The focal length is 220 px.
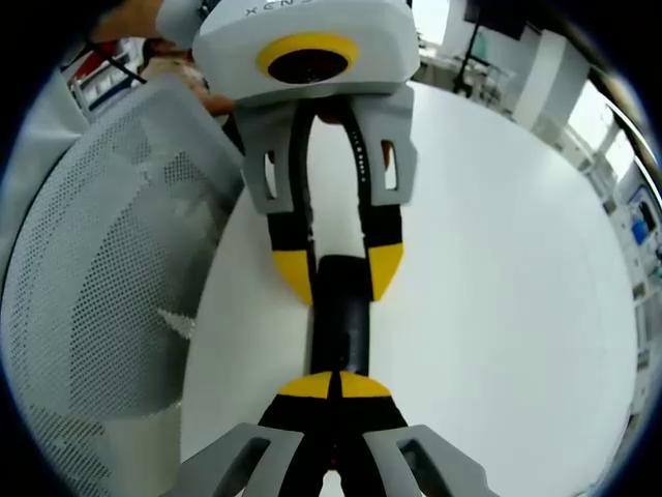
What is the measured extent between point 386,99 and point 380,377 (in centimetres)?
16.9

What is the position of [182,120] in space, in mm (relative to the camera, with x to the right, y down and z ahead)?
(-139, -134, 133)

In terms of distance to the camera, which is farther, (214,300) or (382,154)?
(214,300)

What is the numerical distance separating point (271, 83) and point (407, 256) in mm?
158

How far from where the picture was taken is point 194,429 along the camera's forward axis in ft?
0.360

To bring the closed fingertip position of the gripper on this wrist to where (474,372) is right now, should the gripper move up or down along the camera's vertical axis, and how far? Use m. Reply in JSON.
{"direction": "down", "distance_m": 0.031}

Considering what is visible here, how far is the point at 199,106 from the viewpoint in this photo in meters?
0.141

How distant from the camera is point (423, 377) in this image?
13.6 cm

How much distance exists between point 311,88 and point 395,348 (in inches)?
6.41

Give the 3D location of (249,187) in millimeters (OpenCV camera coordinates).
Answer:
(-47, -44, 111)

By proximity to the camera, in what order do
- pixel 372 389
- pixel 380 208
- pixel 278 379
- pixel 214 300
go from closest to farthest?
pixel 372 389 → pixel 380 208 → pixel 278 379 → pixel 214 300

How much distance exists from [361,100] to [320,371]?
0.155m

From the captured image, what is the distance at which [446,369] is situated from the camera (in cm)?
13.8

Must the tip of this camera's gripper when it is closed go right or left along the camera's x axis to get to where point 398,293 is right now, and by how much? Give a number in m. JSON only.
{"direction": "right", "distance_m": 0.040}

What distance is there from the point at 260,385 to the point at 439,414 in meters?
0.134

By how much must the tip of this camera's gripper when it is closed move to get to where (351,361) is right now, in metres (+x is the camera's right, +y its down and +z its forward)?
(0.000, 0.006, 0.001)

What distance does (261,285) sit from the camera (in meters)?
0.164

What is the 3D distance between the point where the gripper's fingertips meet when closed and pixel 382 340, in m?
0.032

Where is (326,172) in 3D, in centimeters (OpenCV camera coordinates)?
(-0.7, -9.9, 21.8)

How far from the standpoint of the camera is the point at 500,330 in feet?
0.486

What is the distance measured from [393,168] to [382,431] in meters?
0.243

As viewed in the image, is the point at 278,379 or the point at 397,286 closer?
the point at 278,379

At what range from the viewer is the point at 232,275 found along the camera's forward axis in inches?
6.54

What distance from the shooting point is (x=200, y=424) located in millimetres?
113

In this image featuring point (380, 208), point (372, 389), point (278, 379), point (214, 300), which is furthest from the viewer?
point (214, 300)

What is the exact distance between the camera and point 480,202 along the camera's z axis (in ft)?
0.692

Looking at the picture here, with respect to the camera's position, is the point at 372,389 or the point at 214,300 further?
the point at 214,300
